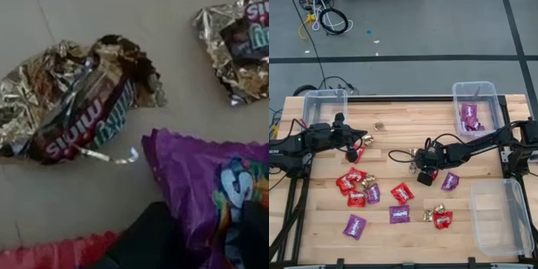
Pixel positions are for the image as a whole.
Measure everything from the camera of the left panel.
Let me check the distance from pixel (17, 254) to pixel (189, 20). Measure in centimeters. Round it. 8cm.
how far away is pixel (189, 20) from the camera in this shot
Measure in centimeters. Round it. 12cm.
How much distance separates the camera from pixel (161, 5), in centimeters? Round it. 12cm.
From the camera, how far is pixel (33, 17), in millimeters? 122mm.
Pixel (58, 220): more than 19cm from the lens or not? No.
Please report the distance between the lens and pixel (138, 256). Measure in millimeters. 73mm.
